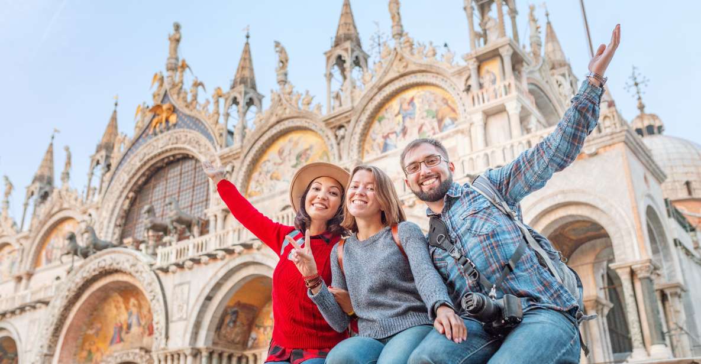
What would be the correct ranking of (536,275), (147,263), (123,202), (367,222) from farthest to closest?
(123,202)
(147,263)
(367,222)
(536,275)

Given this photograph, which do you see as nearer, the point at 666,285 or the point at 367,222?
the point at 367,222

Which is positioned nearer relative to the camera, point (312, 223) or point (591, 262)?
point (312, 223)

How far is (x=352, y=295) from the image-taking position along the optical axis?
277cm

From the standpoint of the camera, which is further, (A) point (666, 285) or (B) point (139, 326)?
(B) point (139, 326)

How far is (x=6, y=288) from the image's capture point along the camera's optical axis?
2528cm

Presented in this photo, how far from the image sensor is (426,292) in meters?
2.41

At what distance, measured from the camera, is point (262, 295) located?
15.7 metres

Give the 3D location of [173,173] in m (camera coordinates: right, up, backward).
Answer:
(-6.59, 0.32, -22.05)

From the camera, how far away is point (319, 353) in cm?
292

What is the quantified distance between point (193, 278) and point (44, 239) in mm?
12942

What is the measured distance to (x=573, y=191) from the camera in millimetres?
10953

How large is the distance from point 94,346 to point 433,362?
62.7 ft

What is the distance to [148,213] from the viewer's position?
59.4 ft

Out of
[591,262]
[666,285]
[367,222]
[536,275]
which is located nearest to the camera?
[536,275]

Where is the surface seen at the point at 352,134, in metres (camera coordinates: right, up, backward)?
(0.05, 1.31, -16.31)

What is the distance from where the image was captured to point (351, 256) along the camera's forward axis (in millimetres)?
2846

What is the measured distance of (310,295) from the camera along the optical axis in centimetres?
276

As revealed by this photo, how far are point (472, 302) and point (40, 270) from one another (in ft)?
84.7

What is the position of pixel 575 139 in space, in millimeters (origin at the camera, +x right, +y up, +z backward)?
(954, 180, -2514)

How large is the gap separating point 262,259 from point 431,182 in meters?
11.9

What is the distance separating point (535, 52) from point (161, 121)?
13.6 metres

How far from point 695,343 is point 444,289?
1158cm
